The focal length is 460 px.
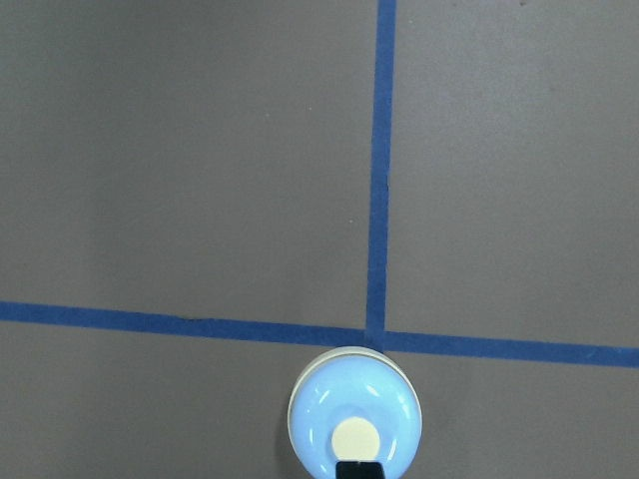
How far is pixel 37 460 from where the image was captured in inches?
9.16

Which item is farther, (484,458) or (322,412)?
(484,458)

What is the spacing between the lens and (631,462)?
0.226 metres

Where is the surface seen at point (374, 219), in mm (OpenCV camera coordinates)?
(29, -10, 239)

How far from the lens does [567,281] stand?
234 millimetres

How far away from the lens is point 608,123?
24.0cm

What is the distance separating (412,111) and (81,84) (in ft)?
0.588

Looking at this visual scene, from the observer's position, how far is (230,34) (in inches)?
9.83

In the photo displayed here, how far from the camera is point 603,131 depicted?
0.787 feet

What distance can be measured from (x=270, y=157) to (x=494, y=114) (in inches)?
4.74

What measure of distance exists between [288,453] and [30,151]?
0.209 m

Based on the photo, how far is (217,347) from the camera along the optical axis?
0.235 m

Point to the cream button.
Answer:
(353, 437)

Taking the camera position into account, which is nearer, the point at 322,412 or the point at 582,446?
the point at 322,412

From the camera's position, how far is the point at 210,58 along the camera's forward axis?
24.9cm

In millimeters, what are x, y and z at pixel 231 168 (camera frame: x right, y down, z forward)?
(-47, -37, 243)

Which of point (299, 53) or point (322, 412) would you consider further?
point (299, 53)

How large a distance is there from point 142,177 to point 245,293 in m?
0.083
